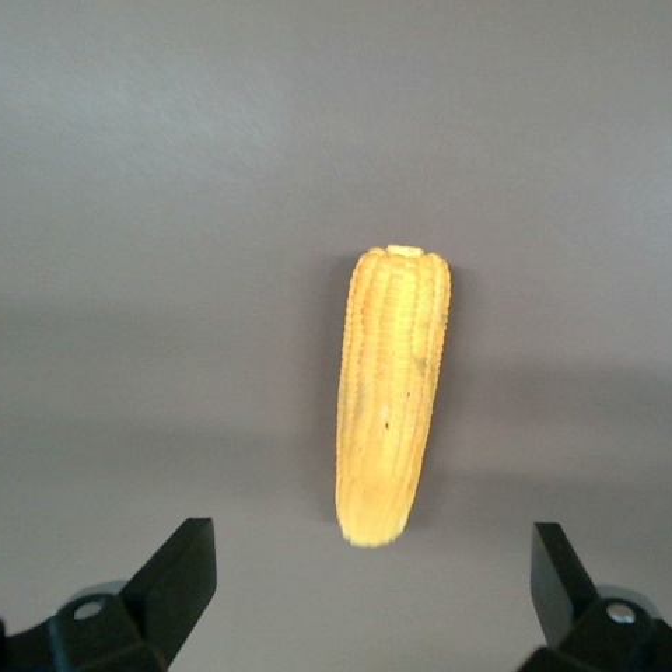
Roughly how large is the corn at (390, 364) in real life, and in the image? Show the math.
Physical size ≈ 15.5 cm
Edge pixels: (369, 546), (404, 247)
Size in the image = √((404 − 369)² + (546 − 247)²) = 301 px
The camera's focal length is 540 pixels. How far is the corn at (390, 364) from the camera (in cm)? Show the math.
Depth = focal length × physical size / size in the image = 540 × 15.5 / 301 = 27.8 cm
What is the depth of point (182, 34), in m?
0.27
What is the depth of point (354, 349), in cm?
26.5
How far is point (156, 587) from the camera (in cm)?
11.6
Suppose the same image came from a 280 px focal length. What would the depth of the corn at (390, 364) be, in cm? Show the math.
Depth = focal length × physical size / size in the image = 280 × 15.5 / 301 = 14.4 cm
